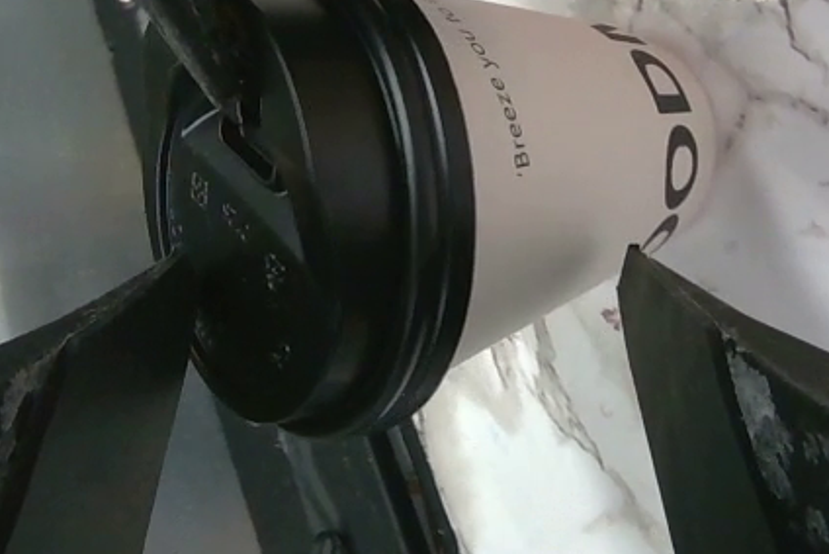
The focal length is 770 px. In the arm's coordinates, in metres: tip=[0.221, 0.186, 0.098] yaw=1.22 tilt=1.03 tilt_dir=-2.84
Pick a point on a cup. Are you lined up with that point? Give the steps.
Cup: pixel (431, 165)
Spot straight below the gripper: (408, 279)
Error right in the picture ≈ 0.027 m
Error up in the picture ≈ 0.026 m
Picture right, in the arm's axes = (cos(yaw), sin(yaw)) = (cos(1.22), sin(1.22)) = (0.344, 0.939)
Picture up, in the arm's axes = (-sin(yaw), cos(yaw)) = (-0.939, 0.344)
Move = error right * picture right + error up * picture up = 0.027 * (0.344, 0.939) + 0.026 * (-0.939, 0.344) = (-0.015, 0.034) m
Goal = tip + move = (0.221, 0.186) + (-0.015, 0.034) = (0.206, 0.220) m
Length of the move = sqrt((-0.015)^2 + 0.034^2) = 0.037 m
Lined up (within 0.02 m)? 0.037 >= 0.02, so no
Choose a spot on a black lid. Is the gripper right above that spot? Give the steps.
Black lid: pixel (319, 204)
Spot straight below the gripper: (408, 279)
Error right in the picture ≈ 0.020 m, ignoring height (the point only appears left of the landing spot because of the viewpoint)
Error up in the picture ≈ 0.021 m
Picture right, in the arm's axes = (cos(yaw), sin(yaw)) = (cos(1.22), sin(1.22)) = (0.344, 0.939)
Picture up, in the arm's axes = (-sin(yaw), cos(yaw)) = (-0.939, 0.344)
Move = error right * picture right + error up * picture up = 0.020 * (0.344, 0.939) + 0.021 * (-0.939, 0.344) = (-0.013, 0.026) m
Goal = tip + move = (0.221, 0.186) + (-0.013, 0.026) = (0.208, 0.212) m
Length of the move = sqrt((-0.013)^2 + 0.026^2) = 0.029 m
Lined up (within 0.02 m)? 0.029 >= 0.02, so no
